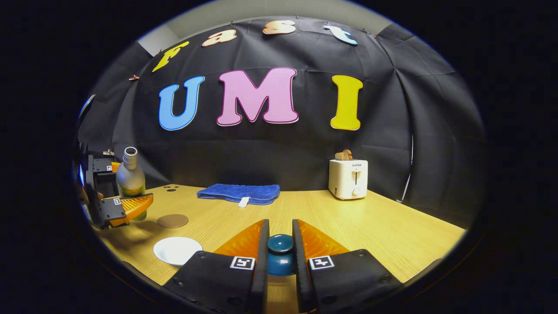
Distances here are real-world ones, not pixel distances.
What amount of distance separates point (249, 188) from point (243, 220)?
12.29 inches

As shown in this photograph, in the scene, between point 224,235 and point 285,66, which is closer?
point 224,235

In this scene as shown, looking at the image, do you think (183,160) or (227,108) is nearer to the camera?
(227,108)

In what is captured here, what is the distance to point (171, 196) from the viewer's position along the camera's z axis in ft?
1.71

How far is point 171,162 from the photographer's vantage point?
2.173 ft

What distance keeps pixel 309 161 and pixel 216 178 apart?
1.641ft

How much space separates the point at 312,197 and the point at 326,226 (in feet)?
0.92

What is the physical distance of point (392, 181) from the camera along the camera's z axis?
0.61 meters

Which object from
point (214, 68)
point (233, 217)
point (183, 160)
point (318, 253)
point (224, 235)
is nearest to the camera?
point (318, 253)

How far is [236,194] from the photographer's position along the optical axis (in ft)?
1.92

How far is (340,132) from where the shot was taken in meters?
0.63

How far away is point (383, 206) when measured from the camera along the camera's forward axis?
1.254ft

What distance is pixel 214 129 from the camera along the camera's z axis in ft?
2.05

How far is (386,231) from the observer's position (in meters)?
0.22

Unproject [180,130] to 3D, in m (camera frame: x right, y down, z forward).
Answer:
(-0.540, -0.189, 0.609)

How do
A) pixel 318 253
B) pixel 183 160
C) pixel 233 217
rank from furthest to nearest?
pixel 183 160
pixel 233 217
pixel 318 253

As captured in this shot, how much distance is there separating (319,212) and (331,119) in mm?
475

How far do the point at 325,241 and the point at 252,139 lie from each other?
612 mm

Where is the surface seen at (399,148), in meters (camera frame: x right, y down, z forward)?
(0.673, -0.078, 0.566)

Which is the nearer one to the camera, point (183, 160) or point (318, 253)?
point (318, 253)

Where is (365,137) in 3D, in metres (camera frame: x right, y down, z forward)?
(0.434, -0.133, 0.606)

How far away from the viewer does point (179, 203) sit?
17.60 inches

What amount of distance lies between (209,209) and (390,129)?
37.07 inches
